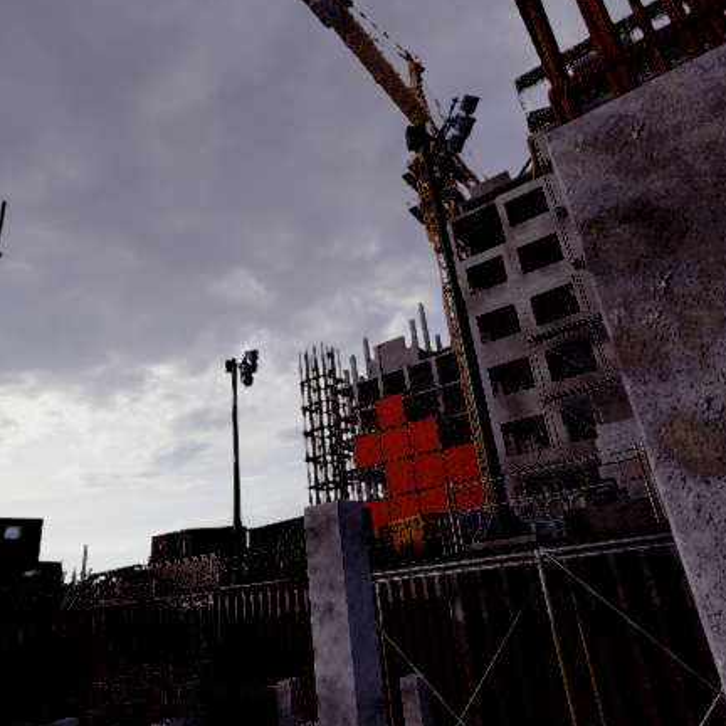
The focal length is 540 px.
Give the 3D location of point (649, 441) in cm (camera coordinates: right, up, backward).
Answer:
(57, -15, -106)

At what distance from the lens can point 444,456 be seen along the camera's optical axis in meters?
61.4

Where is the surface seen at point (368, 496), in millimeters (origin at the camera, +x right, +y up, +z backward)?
(887, -16646, -68060)

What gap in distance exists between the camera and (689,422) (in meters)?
1.02

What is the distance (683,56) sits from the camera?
112 ft

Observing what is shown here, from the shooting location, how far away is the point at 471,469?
59.3 metres

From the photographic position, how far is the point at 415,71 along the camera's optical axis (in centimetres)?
6406

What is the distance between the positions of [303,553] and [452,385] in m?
44.1

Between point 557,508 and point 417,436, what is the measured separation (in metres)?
25.2

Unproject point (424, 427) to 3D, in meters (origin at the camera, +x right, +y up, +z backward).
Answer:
(7.38, -7.58, -63.71)

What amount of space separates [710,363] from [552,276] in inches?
1478

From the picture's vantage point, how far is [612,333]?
3.74 feet

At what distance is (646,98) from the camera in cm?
122

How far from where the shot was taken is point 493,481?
11558 millimetres

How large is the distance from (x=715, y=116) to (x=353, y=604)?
23.2ft

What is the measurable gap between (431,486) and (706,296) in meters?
62.5

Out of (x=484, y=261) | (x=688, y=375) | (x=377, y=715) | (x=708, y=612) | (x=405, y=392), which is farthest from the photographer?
(x=405, y=392)

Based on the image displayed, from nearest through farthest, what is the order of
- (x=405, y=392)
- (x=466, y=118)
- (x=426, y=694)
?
(x=466, y=118) < (x=426, y=694) < (x=405, y=392)

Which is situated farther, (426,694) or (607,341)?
(607,341)

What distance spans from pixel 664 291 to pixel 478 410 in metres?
11.3

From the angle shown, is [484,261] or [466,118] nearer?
[466,118]

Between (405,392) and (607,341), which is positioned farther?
(405,392)

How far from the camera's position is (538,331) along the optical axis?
35.7m
